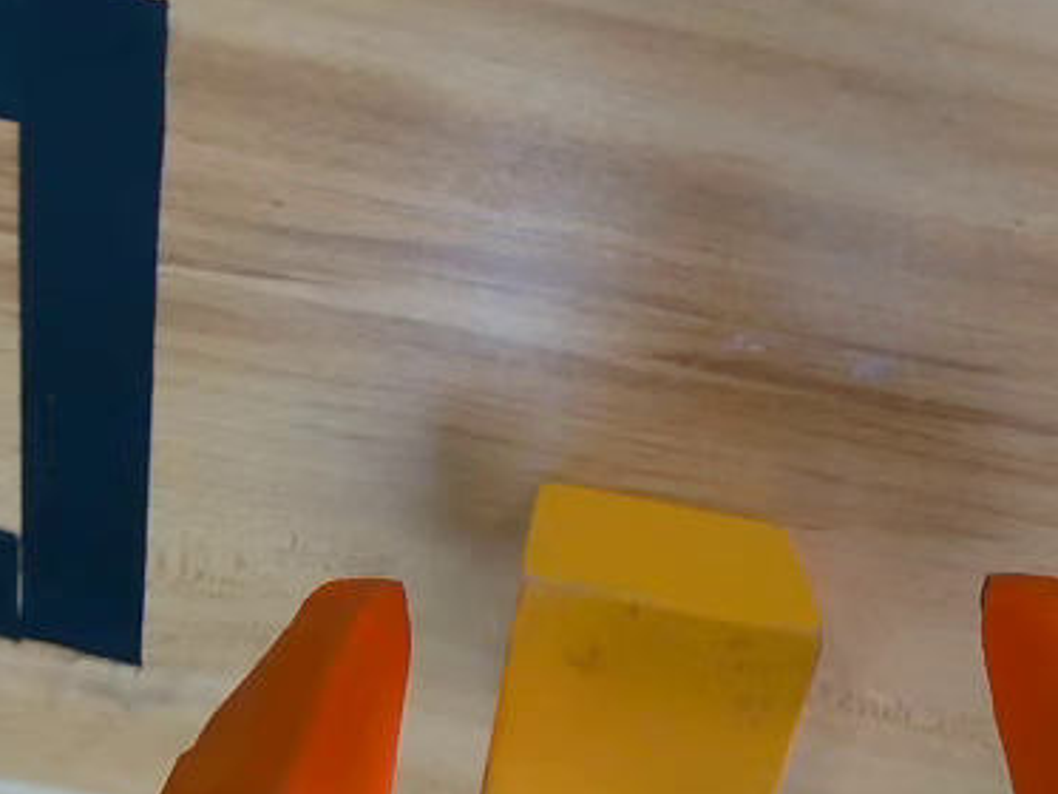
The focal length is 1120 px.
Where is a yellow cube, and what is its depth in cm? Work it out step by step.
Pixel: (667, 628)
Opposite edges: (509, 659), (802, 712)
Apparent size = √((802 − 509)² + (712 − 659)²) = 298 px
True size ≈ 3.6 cm
Distance from the camera = focal length × true size / apparent size = 1120 × 3.6 / 298 = 13.5 cm
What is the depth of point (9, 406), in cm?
16.8
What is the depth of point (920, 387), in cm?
16.6
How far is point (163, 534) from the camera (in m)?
0.176
